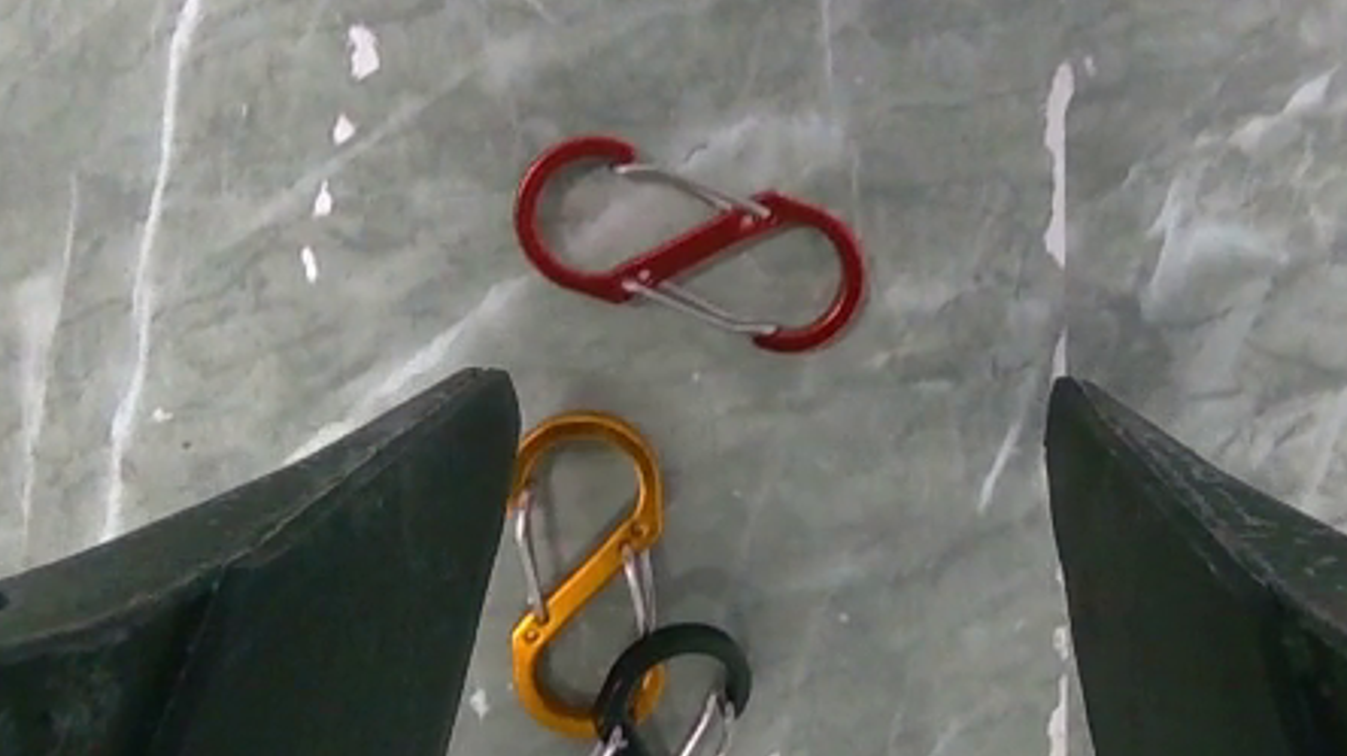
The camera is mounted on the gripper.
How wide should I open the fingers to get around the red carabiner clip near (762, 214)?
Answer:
1.8 centimetres.
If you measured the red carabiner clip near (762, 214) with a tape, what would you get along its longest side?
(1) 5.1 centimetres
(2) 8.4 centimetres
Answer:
1
